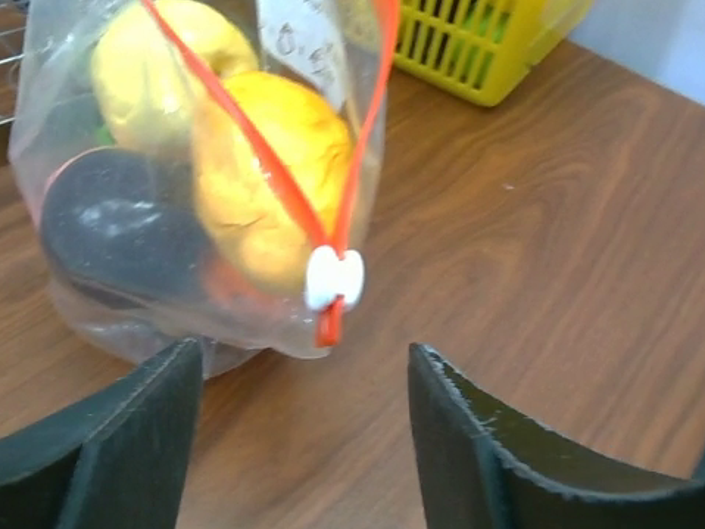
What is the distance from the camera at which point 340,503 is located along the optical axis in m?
0.295

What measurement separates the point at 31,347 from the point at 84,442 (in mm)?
288

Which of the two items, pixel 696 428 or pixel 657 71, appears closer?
pixel 696 428

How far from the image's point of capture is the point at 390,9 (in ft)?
0.600

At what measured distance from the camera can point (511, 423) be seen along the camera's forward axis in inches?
3.88

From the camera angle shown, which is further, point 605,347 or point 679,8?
point 679,8

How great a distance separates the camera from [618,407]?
354mm

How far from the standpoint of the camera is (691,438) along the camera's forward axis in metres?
0.346

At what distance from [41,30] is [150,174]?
0.257 feet

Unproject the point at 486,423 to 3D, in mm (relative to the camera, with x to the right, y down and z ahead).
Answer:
(22, 26, 96)

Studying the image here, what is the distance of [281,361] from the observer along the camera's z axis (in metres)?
0.344

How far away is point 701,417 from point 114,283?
13.72 inches

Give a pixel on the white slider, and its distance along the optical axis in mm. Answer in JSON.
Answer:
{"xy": [334, 279], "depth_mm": 141}

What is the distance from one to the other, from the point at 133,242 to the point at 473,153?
0.361m

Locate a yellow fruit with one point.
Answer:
[158, 53]

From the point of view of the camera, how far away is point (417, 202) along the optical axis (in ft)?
1.477

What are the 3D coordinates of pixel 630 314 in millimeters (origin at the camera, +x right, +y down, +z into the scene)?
(194, 35, 404)

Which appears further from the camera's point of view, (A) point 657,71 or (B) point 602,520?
(A) point 657,71

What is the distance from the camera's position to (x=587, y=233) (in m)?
0.452
